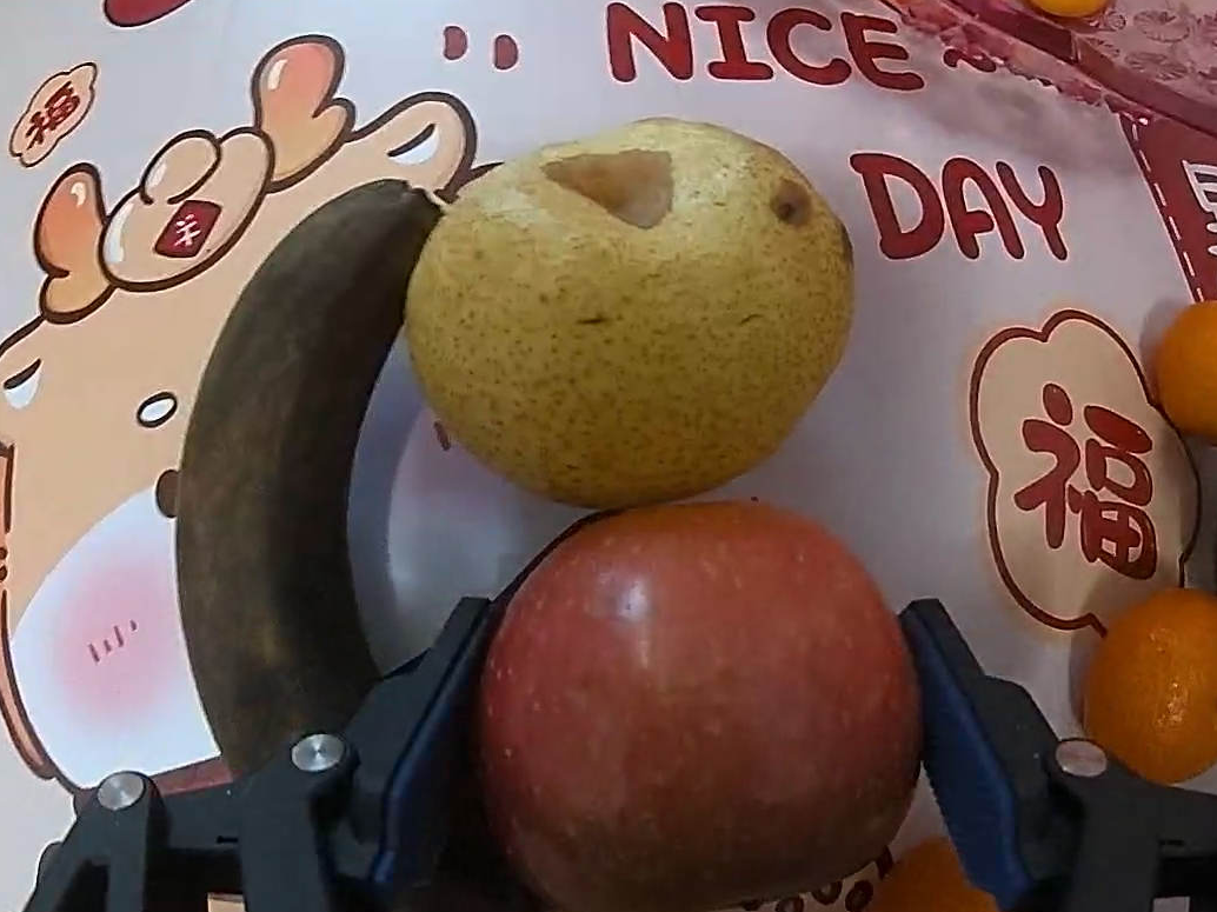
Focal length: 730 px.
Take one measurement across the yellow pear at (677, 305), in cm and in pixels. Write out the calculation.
True size ≈ 6.7 cm
Edges: (416, 375), (852, 259)
Size in the image = √((852 − 416)² + (375 − 259)²) = 451 px
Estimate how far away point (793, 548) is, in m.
0.09
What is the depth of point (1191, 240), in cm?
19.8
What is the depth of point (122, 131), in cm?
14.3
